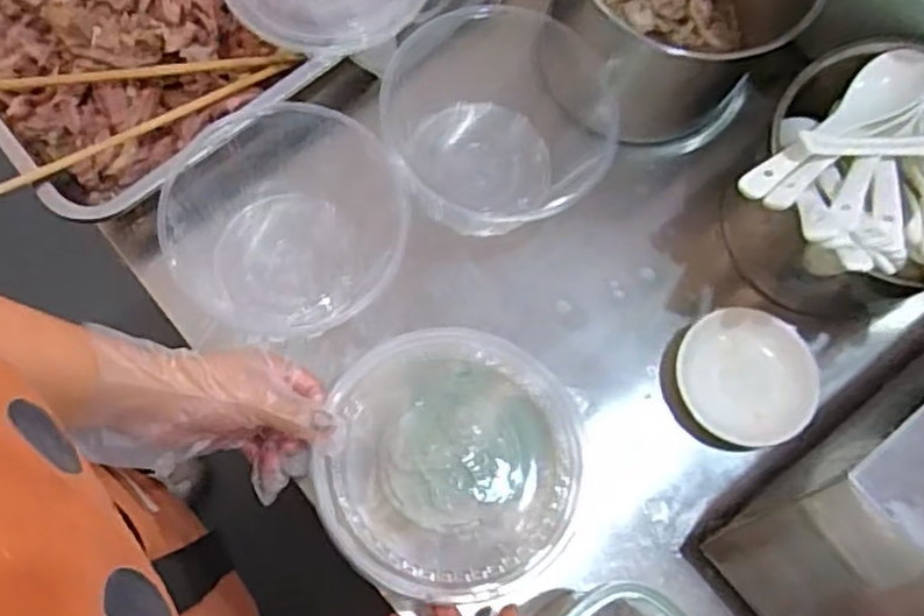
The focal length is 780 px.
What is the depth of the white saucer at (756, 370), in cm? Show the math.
Edges: (674, 379), (820, 379)
Physical size ≈ 10.3 cm
Size in pixels = 820 - 674 = 146 px
Distance = focal length × physical size / size in pixels = 780 × 10.3 / 146 = 55.0 cm
